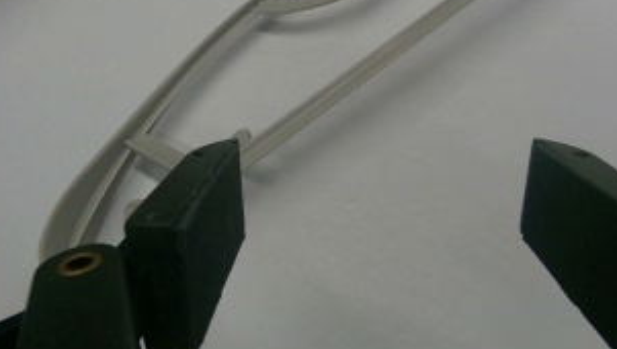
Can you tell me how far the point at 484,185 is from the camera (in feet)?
0.653

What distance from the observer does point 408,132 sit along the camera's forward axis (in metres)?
0.218

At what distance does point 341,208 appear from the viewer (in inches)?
8.09

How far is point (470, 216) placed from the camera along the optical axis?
19.4cm

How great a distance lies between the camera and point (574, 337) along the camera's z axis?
16.6cm

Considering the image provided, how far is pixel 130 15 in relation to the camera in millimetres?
287

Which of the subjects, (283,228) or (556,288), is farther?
(283,228)

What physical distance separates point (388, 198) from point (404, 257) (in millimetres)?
28

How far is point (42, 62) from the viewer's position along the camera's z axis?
0.277m

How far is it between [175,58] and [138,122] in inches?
1.93

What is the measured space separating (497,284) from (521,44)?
133 mm

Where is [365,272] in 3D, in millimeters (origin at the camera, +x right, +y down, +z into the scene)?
(25, 41, 191)

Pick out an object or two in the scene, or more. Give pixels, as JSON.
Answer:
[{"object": "hanger", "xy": [400, 46]}]

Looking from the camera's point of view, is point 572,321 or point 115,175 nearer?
point 572,321

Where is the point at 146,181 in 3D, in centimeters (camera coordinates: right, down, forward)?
(-8.0, 0.3, 22.8)

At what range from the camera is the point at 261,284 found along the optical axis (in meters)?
0.196

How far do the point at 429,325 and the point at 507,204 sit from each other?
0.064m

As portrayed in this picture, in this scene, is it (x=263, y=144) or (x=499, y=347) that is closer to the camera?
(x=499, y=347)
